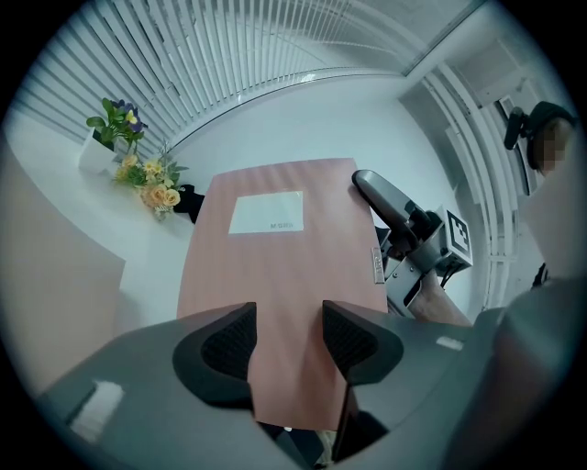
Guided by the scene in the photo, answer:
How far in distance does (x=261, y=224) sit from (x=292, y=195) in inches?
1.69

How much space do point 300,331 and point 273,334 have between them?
0.022 metres

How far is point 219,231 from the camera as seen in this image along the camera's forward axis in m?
0.135

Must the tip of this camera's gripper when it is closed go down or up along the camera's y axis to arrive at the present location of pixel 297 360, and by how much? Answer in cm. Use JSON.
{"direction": "down", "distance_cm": 5.1}

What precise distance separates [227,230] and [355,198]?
13.5 cm

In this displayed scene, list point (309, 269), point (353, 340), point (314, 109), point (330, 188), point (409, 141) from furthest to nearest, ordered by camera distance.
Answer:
point (409, 141) → point (314, 109) → point (330, 188) → point (309, 269) → point (353, 340)

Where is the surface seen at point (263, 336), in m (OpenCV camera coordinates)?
(-0.025, 0.086, 0.099)

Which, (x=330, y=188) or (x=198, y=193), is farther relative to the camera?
(x=198, y=193)

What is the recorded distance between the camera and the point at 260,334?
3.90 inches

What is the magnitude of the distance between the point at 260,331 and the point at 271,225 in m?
0.095

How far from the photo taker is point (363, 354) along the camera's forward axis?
51mm

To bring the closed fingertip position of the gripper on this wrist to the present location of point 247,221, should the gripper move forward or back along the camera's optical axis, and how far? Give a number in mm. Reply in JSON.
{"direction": "forward", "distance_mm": 25}

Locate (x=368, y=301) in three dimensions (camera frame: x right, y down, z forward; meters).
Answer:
(0.061, 0.056, 0.098)

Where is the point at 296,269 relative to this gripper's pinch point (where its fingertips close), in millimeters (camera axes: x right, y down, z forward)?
(-5, -23, 5)

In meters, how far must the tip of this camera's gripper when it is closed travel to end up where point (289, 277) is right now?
0.020

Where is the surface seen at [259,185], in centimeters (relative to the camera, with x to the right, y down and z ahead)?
(-3.8, -5.3, 14.7)

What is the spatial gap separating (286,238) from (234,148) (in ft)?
1.839

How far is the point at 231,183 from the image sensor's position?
15.3 cm

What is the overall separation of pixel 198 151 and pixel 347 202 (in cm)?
51.9

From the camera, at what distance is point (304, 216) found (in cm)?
13.0

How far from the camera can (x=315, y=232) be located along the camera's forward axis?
12.3 centimetres

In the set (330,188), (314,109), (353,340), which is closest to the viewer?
(353,340)

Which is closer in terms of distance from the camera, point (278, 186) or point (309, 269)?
point (309, 269)

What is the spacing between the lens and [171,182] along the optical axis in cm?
26.2

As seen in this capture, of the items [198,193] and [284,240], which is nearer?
[284,240]

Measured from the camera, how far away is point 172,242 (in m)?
0.290

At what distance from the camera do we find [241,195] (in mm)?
145
